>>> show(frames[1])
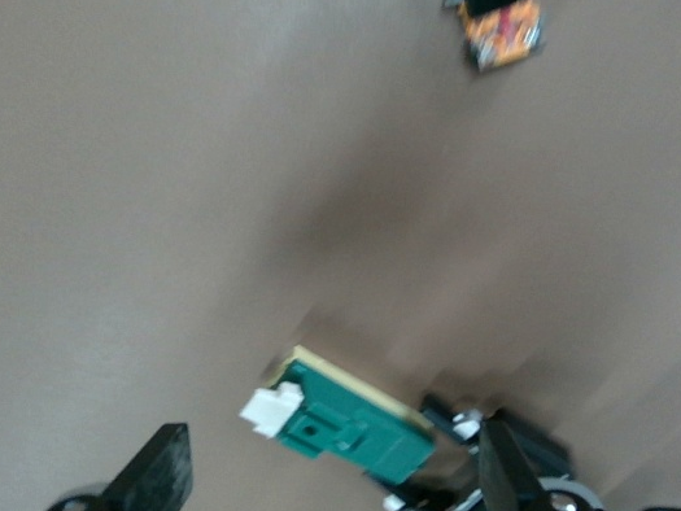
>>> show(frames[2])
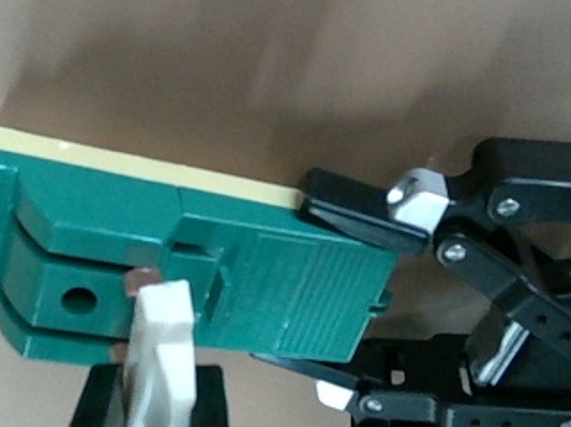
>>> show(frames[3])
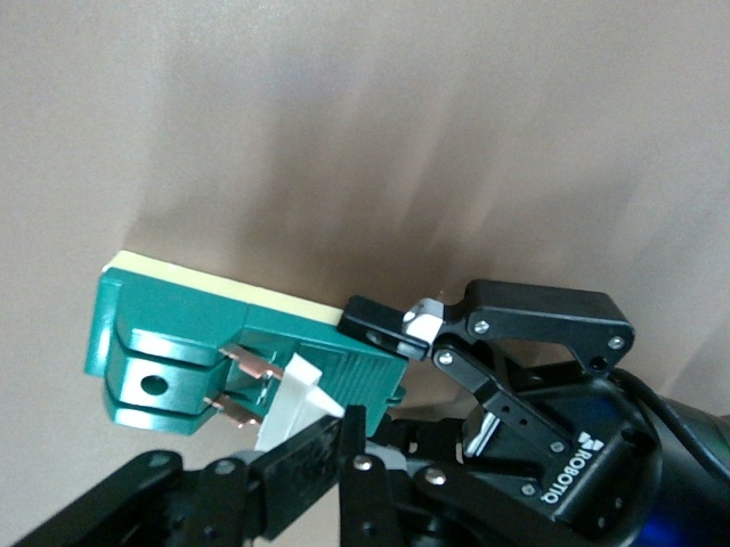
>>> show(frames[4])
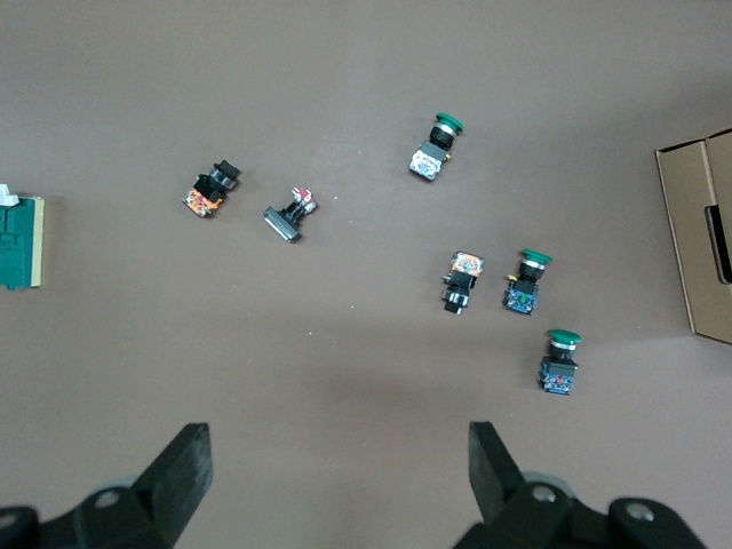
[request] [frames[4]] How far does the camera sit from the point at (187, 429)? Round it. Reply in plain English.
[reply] Close to 14 cm.
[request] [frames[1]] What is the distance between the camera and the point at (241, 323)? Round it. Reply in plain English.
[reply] The depth is 34 cm.
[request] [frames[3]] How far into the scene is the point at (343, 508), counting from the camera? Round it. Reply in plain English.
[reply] 9 cm or so.
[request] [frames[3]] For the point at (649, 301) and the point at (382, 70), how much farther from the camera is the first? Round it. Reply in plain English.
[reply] Roughly 6 cm farther from the camera.
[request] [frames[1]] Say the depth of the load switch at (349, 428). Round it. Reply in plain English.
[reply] Roughly 33 cm.
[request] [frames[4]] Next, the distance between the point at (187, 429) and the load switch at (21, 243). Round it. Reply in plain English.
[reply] Close to 60 cm.
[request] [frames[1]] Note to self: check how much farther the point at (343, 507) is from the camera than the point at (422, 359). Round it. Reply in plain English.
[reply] That's about 6 cm.
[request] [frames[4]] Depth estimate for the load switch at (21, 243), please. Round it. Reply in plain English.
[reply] It's about 58 cm away.
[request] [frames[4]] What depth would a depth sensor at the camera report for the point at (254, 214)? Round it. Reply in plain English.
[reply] 59 cm, roughly.
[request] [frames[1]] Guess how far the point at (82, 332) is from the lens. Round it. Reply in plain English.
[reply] Somewhere near 35 cm.
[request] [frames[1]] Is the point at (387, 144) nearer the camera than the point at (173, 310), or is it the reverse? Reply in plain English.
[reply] The point at (387, 144).
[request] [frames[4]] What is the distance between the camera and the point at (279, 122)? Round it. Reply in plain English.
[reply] Close to 58 cm.
